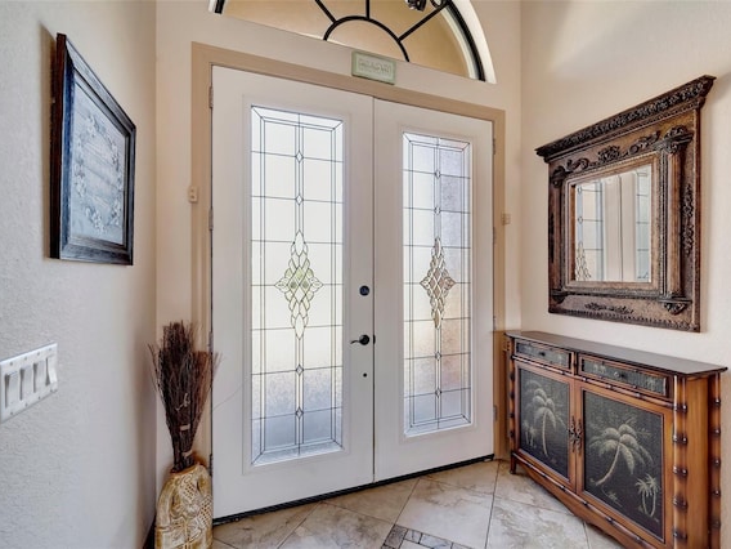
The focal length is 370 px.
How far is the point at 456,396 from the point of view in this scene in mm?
2630

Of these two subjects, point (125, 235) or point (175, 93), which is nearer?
point (125, 235)

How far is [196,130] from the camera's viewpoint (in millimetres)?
2062

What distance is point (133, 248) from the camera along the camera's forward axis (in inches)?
65.1

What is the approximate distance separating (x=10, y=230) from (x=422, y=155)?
215cm

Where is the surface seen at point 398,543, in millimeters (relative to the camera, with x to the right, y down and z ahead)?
(172, 1370, 1896)

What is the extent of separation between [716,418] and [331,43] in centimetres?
280

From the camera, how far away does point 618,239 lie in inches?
82.1

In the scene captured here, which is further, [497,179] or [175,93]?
[497,179]

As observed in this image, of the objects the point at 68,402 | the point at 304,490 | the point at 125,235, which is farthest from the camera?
the point at 304,490

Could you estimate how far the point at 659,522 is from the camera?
160cm

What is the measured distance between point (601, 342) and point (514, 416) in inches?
30.4

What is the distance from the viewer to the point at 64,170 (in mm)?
1087

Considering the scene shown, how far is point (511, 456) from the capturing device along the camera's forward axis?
8.32ft

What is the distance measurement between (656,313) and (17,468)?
8.26 ft

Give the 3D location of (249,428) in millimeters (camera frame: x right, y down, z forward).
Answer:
(-653, 869, 2129)

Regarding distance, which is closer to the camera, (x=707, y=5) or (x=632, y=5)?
(x=707, y=5)

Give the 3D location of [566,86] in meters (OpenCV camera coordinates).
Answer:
(1.34, -1.24, 2.42)

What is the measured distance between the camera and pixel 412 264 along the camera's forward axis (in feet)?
8.20

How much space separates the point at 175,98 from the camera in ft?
6.71

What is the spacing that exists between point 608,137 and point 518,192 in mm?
744

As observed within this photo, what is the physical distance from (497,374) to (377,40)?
2.51m

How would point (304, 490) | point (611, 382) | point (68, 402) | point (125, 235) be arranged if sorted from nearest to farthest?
point (68, 402), point (125, 235), point (611, 382), point (304, 490)
